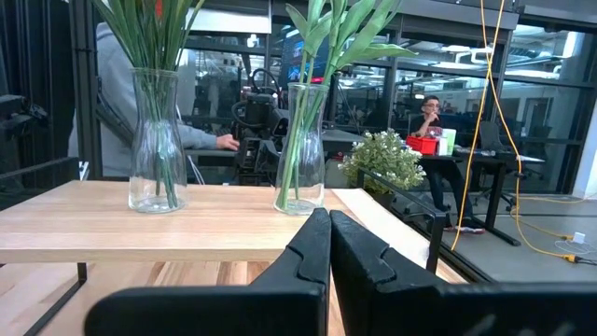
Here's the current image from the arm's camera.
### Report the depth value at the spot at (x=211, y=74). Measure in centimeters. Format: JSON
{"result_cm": 341.4}

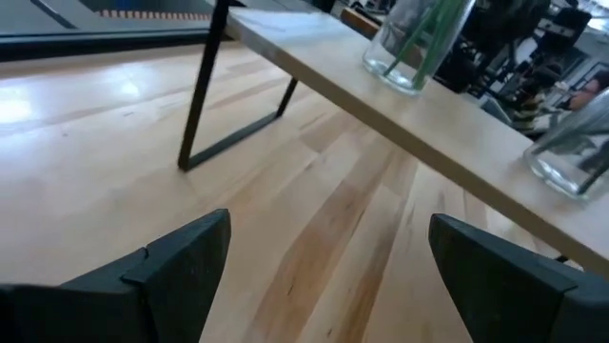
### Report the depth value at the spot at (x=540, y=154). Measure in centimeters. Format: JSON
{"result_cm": 25.1}

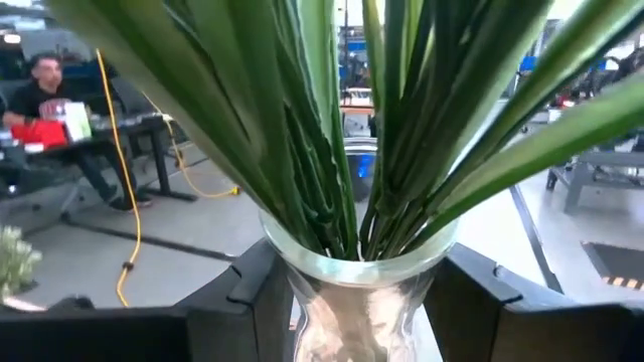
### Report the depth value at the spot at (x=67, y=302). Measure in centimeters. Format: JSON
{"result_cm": 55.9}

